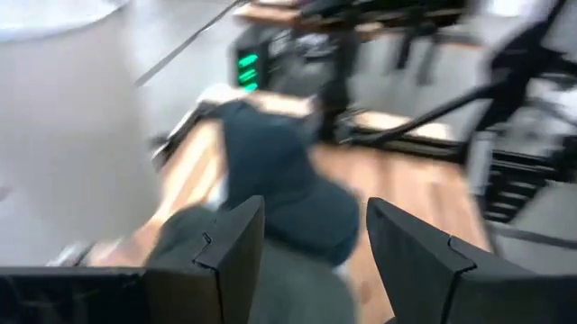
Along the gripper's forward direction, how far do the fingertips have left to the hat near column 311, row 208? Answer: I'd say 9.2in.
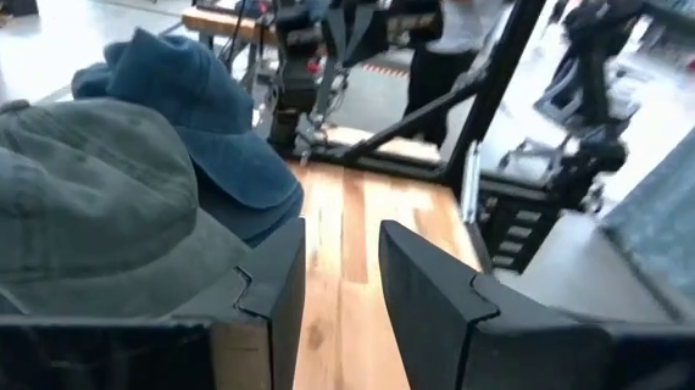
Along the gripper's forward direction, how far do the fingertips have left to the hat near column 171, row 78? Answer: I'd say 8.0in.
